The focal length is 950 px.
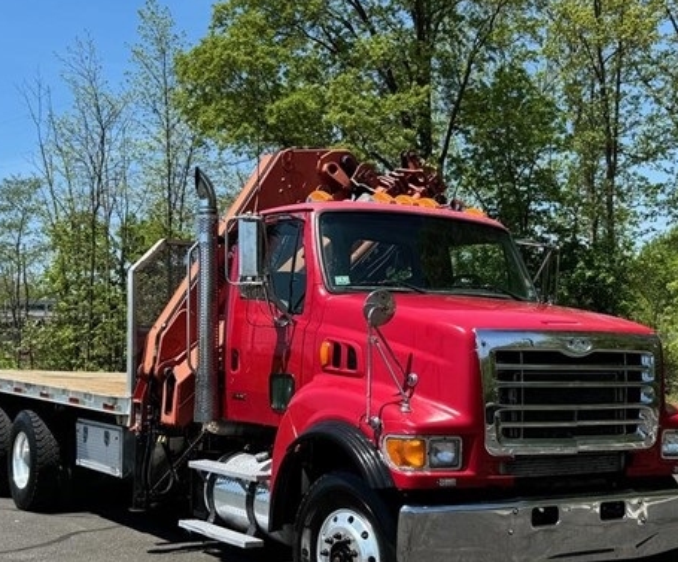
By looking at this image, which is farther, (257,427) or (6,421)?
(6,421)

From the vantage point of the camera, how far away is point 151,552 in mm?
7484

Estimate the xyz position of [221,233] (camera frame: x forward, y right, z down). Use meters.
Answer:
(7.43, -0.92, -0.37)

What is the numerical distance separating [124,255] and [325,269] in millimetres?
22731

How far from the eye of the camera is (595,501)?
5.12 metres

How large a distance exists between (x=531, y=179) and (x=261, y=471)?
865 inches

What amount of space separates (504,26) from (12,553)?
23.5 meters

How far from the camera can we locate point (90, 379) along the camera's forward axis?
36.3 ft

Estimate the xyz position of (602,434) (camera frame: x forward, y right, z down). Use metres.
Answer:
(5.47, 1.52, 0.88)

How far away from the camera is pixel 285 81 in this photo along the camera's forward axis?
2700 cm

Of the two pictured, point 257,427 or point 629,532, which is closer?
point 629,532

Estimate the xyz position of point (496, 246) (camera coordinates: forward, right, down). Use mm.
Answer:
(7222, 1196, -259)

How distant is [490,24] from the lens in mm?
27163

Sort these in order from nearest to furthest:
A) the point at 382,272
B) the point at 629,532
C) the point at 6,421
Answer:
the point at 629,532, the point at 382,272, the point at 6,421

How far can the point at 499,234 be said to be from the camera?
24.1 ft

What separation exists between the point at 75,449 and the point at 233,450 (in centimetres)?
273

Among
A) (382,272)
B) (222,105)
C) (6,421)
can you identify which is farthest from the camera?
(222,105)

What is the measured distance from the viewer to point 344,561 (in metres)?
5.23

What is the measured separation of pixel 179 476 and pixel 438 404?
3.41m

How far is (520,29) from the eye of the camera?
27833 millimetres

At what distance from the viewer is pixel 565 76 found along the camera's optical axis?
33340mm

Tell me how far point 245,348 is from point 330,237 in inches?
42.8
